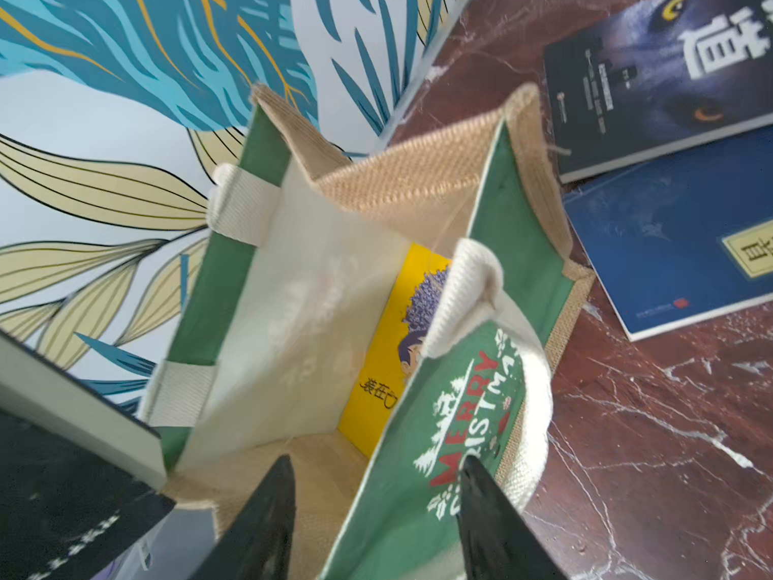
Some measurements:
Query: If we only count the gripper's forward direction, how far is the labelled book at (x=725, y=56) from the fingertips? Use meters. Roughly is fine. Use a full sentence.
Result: To be level with the labelled book at (x=725, y=56), the gripper must still advance 0.24 m.
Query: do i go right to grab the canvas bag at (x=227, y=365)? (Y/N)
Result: N.
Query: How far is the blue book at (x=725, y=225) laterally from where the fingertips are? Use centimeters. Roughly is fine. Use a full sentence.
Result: The lateral offset of the blue book at (x=725, y=225) from the gripper fingertips is 25 cm right.
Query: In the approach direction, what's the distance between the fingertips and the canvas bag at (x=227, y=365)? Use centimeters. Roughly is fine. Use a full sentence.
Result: The gripper's remaining advance to be level with the canvas bag at (x=227, y=365) is 12 cm.
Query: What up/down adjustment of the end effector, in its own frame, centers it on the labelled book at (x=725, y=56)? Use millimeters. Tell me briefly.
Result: Shift 112 mm up.
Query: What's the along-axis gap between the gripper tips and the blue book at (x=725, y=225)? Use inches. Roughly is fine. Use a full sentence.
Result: Measured along the approach axis, the fingertips are short of the blue book at (x=725, y=225) by 7 in.
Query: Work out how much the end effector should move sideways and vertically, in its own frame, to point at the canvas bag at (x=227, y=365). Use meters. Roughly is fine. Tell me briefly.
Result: Shift 0.10 m left and 0.07 m down.
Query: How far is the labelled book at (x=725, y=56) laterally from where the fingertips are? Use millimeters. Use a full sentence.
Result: Relative to the jaws, the side-to-side position of the labelled book at (x=725, y=56) is 267 mm right.
